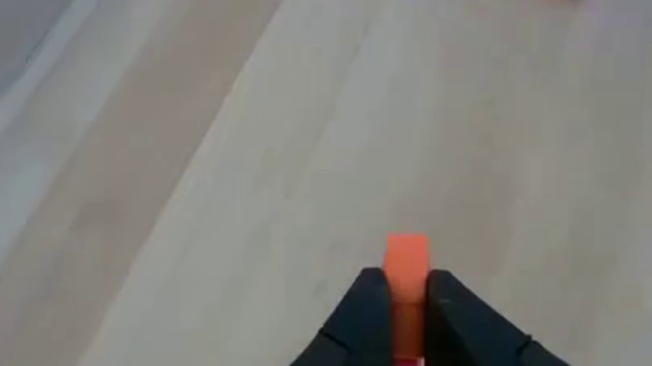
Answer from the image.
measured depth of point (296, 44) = 26 centimeters
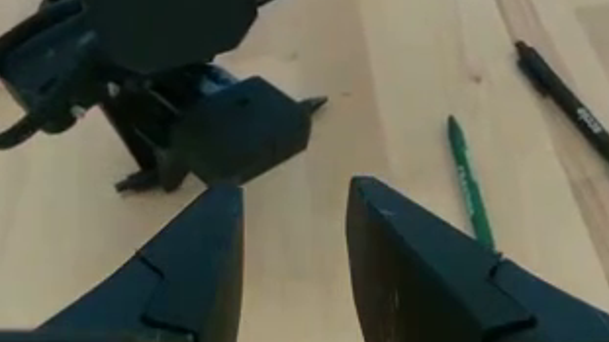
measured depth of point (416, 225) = 9 centimeters
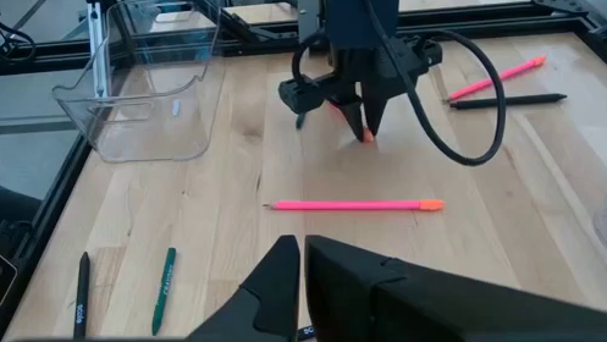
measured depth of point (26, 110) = 208 centimeters
